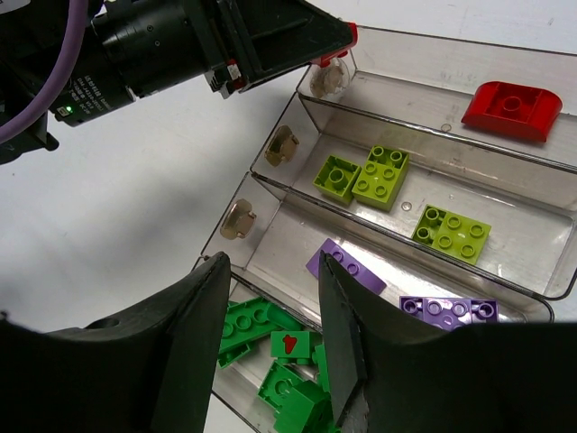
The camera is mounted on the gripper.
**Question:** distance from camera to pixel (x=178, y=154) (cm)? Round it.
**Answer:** 43 centimeters.

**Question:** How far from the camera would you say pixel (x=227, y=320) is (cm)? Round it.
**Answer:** 30 centimeters.

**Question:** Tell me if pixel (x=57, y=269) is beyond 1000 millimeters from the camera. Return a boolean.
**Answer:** False

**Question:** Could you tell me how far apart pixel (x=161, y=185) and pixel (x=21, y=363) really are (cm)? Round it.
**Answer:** 41 centimeters.

